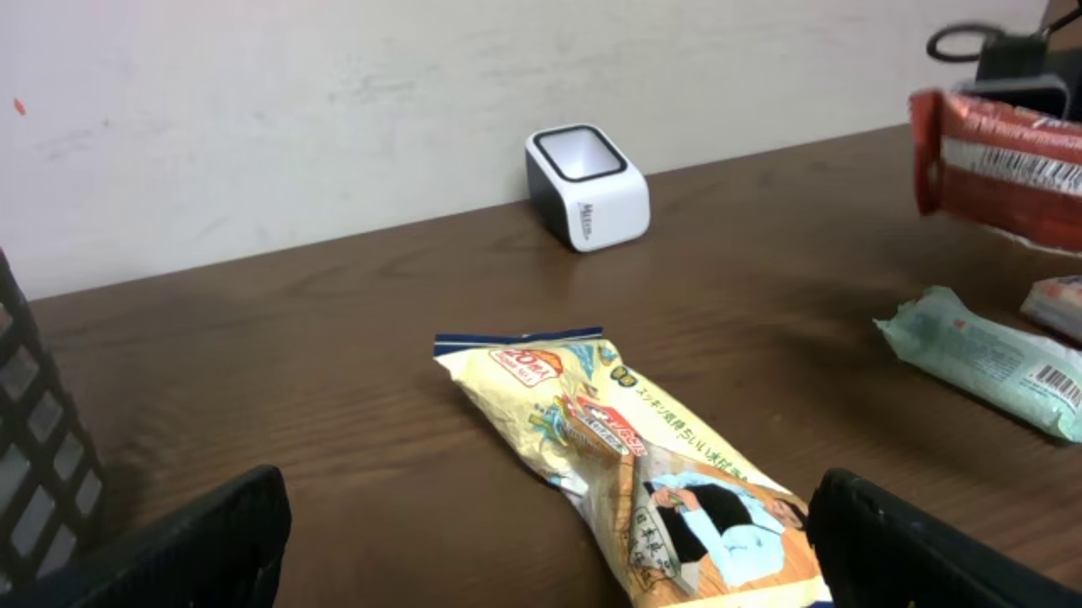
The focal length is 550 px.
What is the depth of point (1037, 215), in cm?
19.2
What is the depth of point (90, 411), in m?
0.371
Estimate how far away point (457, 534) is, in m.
0.276
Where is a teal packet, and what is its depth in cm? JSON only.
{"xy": [1005, 363], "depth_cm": 30.5}
